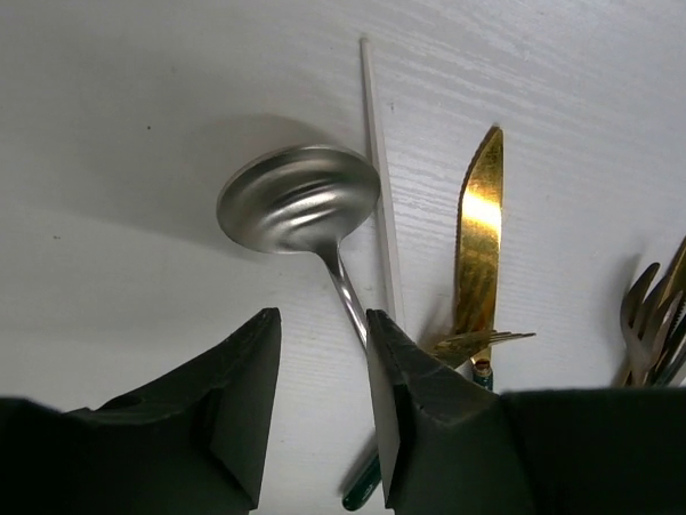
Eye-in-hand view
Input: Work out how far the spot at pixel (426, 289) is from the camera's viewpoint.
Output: It's roughly 17.8 cm from the lens.
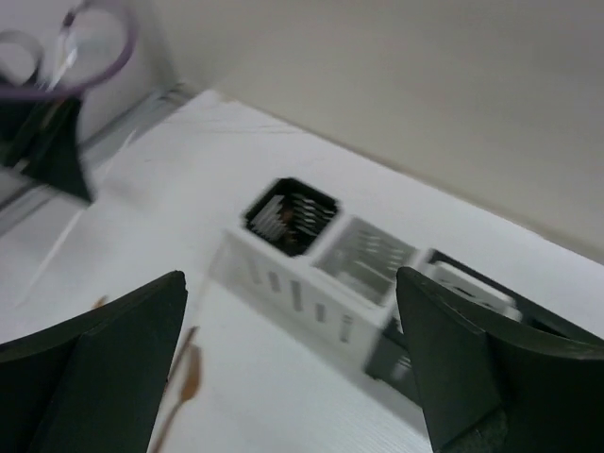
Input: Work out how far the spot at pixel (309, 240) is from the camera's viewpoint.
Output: It's roughly 49.0 cm from the lens.
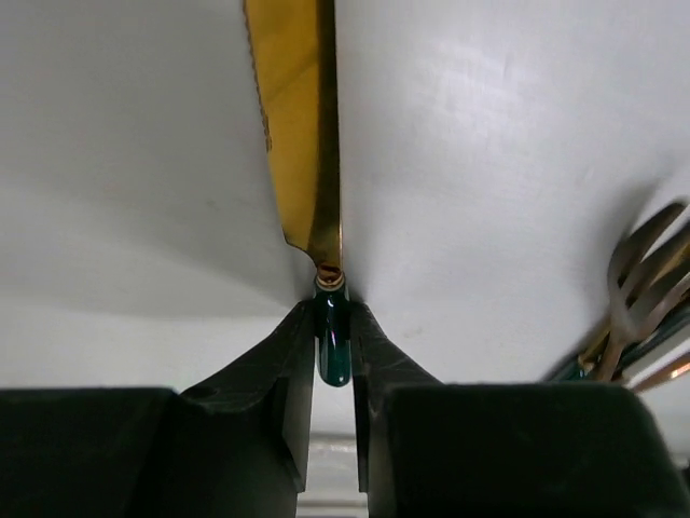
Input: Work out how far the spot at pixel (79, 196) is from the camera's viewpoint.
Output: It's roughly 10.2 cm from the lens.
